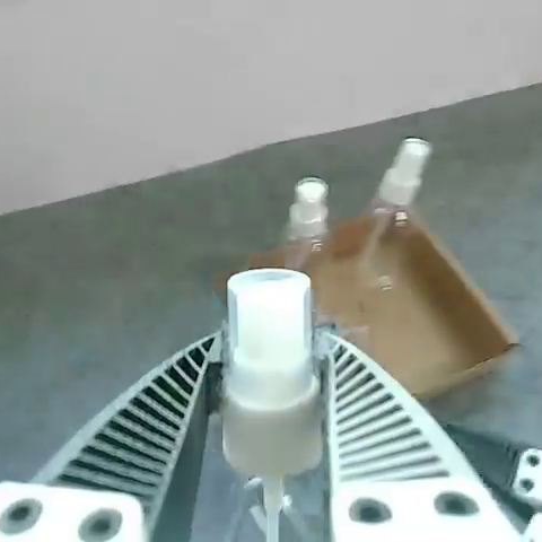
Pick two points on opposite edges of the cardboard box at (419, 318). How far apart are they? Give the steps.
Actual size ≈ 15.9 cm
Edge pixels: (334, 229), (476, 378)
Apparent size = √((476 - 334)² + (378 - 229)²) = 206 px
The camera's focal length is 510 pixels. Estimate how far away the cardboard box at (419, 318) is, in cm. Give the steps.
Distance = focal length · actual size / apparent size = 510 · 15.9 / 206 = 39.4 cm
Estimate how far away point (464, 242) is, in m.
0.467
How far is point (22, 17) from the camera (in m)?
0.398
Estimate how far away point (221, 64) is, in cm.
46.7
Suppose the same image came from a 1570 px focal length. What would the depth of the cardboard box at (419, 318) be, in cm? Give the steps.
Distance = focal length · actual size / apparent size = 1570 · 15.9 / 206 = 121.2 cm
